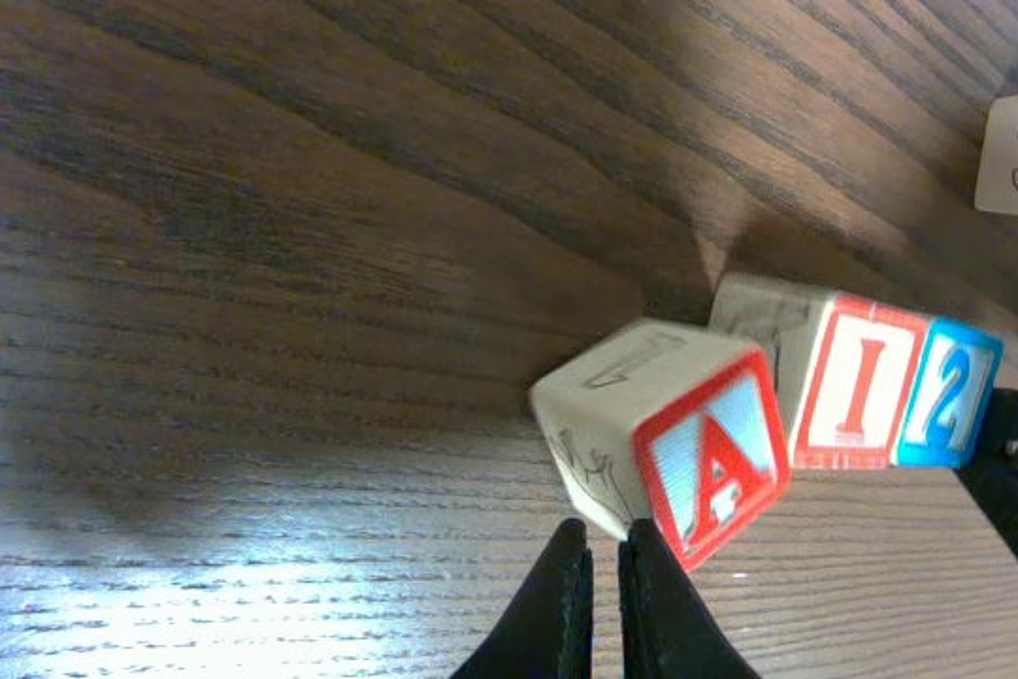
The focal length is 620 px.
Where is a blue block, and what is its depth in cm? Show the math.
Position in the image: (964, 351)
Edges: (928, 466), (970, 327)
Apparent size = √((970 − 928)² + (466 − 327)²) = 145 px
Physical size ≈ 3.1 cm
Depth = focal length × physical size / apparent size = 620 × 3.1 / 145 = 13.3 cm
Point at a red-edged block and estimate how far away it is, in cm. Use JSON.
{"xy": [707, 444], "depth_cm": 9.6}
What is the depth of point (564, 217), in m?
0.110
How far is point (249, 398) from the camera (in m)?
0.091
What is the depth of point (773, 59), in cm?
12.5
